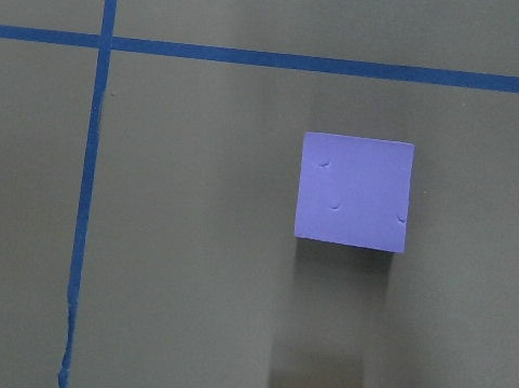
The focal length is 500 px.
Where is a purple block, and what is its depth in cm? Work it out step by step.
Location: (353, 196)
Edges: (299, 186), (408, 197)
Size in the image = √((408 − 299)² + (197 − 186)²) = 110 px
Physical size ≈ 6.0 cm
Distance = focal length × physical size / size in the image = 500 × 6.0 / 110 = 27.3 cm
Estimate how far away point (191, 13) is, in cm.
36.2
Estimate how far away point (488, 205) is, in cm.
31.9
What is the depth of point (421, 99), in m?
0.329
